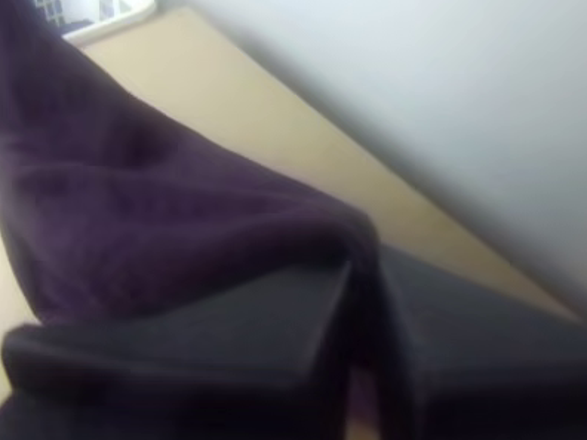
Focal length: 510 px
[request] Looking at this photo, is the point at (194, 97) farther from the camera than the point at (565, 67)? (Y/N)
[reply] Y.
[request] Looking at this photo, is the point at (537, 126) farther from the camera than the point at (231, 105)? (Y/N)
[reply] N.
[request] Looking at this photo, is the point at (583, 197) farther from the camera than the point at (154, 21)? (Y/N)
[reply] N.
[request] camera to the point at (386, 224) distance pls
(Unit: centimetres) Digits only.
[reply] 59.0
[request] Between the point at (537, 126) and the point at (386, 224), how far is it? (Unit: centimetres) Digits only.
[reply] 21.9
